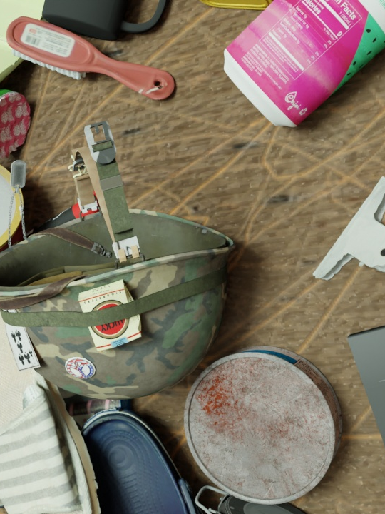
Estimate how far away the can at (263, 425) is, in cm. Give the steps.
Endpoints: (184, 425), (342, 425)
Actual size ≈ 14.0 cm
Size in pixels = 342 − 184 = 158 px
Focal length ≈ 650 px
Distance from the camera = focal length × actual size / size in pixels = 650 × 14.0 / 158 = 57.6 cm
